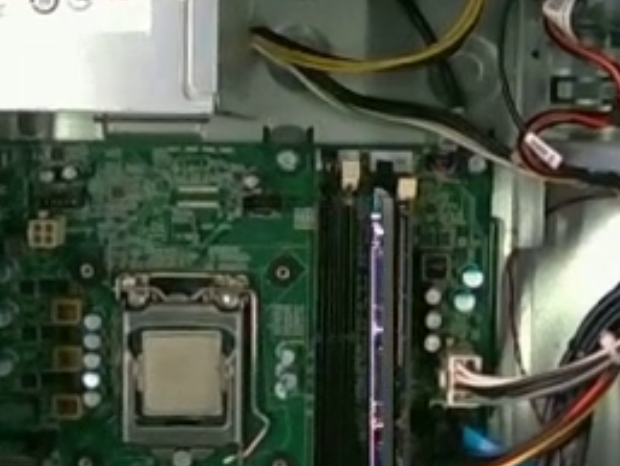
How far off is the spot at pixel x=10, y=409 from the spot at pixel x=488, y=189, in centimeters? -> roughly 20.2 cm
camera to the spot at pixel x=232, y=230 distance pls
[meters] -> roughly 0.369 m
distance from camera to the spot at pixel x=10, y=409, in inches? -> roughly 14.8 in
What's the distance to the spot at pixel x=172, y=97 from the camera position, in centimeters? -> roughly 22.4 cm
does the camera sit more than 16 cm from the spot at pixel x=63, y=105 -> yes
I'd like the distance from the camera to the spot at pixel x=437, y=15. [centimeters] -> roughly 37.0 cm
